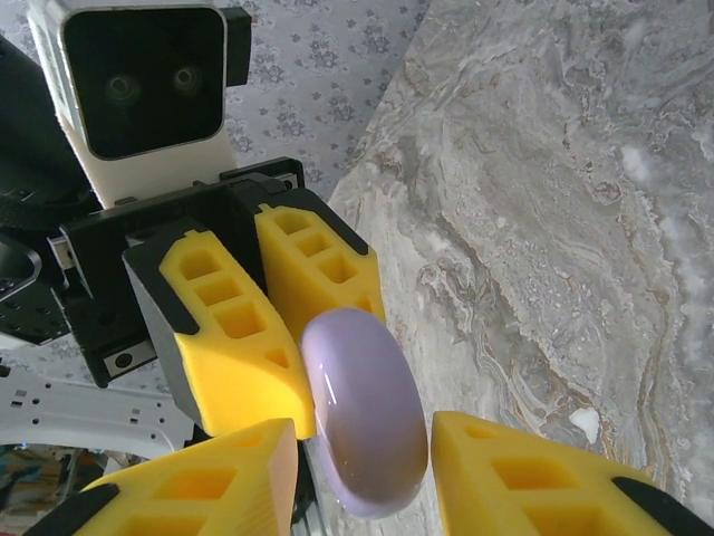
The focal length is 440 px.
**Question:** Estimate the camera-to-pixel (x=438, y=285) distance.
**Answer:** 43.5 cm

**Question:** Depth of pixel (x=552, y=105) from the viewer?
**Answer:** 37.7 cm

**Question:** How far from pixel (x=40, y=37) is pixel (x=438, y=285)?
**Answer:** 37.1 cm

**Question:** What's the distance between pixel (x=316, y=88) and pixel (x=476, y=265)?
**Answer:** 43.5 cm

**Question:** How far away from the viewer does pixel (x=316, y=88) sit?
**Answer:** 68.3 cm

